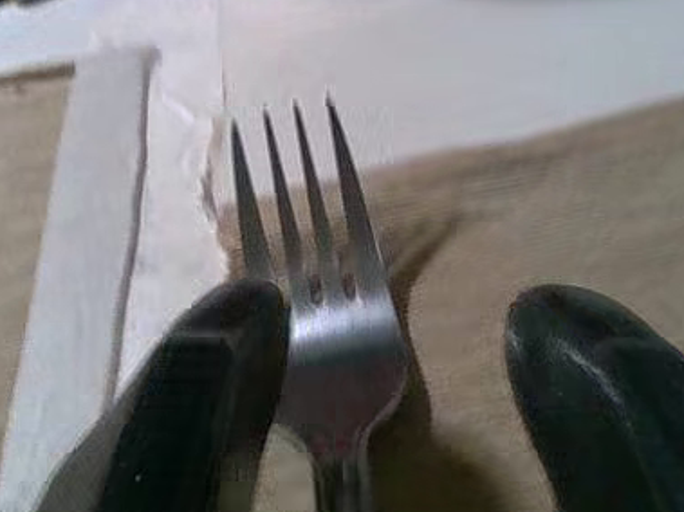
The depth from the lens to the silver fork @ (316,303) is 12.9 centimeters.
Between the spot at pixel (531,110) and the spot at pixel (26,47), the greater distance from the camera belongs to the spot at pixel (26,47).
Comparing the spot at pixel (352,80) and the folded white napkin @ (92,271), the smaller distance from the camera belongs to the folded white napkin @ (92,271).
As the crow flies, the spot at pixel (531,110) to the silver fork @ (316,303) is 7.1 centimeters.
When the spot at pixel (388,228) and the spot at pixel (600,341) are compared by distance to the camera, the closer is the spot at pixel (600,341).
